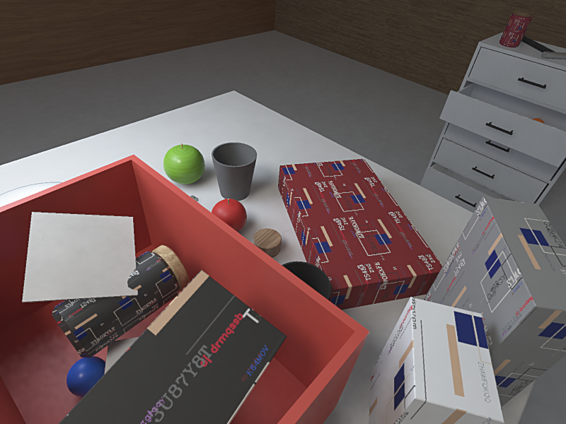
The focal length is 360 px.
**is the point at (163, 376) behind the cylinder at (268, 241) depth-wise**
nope

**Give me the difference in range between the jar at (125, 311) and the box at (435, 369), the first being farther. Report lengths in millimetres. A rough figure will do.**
about 82 mm

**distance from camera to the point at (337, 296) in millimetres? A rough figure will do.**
about 503 mm

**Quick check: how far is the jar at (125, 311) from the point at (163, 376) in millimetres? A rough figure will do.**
about 141 mm

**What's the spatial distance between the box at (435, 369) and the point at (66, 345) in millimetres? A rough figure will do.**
about 434 mm

